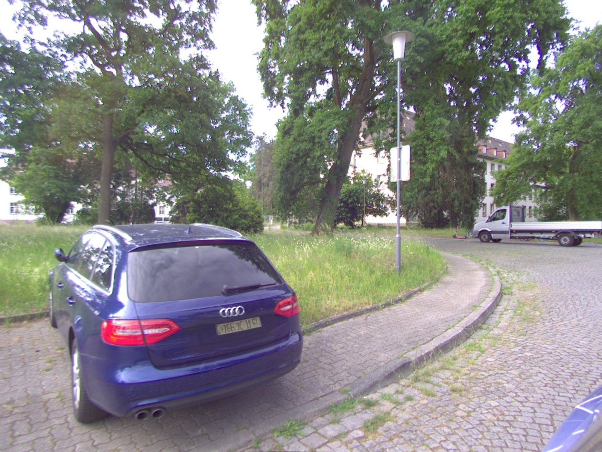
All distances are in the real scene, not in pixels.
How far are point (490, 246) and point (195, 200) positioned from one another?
19228 millimetres

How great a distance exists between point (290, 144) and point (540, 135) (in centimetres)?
3913

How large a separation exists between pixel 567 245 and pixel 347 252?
17267mm

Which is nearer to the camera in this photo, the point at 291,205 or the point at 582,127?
the point at 291,205

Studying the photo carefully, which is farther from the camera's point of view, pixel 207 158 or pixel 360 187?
pixel 360 187

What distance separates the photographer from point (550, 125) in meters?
43.0

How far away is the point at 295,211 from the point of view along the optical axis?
25663 millimetres

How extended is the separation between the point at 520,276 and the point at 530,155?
40.2 metres

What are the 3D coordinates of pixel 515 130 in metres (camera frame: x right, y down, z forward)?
(25.00, -10.72, 44.50)

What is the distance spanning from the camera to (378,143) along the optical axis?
59.2 ft

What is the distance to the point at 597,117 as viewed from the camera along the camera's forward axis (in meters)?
39.8

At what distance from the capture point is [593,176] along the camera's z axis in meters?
40.6

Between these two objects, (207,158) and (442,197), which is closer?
(207,158)

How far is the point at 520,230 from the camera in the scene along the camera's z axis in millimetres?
23099

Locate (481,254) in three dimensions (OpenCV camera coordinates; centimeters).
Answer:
(775, 118, 1640)

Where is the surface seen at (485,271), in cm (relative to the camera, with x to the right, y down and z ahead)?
(519, 121, 1072)

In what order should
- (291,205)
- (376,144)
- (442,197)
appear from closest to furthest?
(376,144)
(291,205)
(442,197)

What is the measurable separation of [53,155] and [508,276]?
43180mm

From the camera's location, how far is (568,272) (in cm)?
1066

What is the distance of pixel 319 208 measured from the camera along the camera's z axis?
2317cm

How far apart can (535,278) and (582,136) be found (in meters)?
38.2

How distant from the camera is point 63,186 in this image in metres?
38.7

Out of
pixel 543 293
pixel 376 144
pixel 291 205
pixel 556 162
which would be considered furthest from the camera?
pixel 556 162
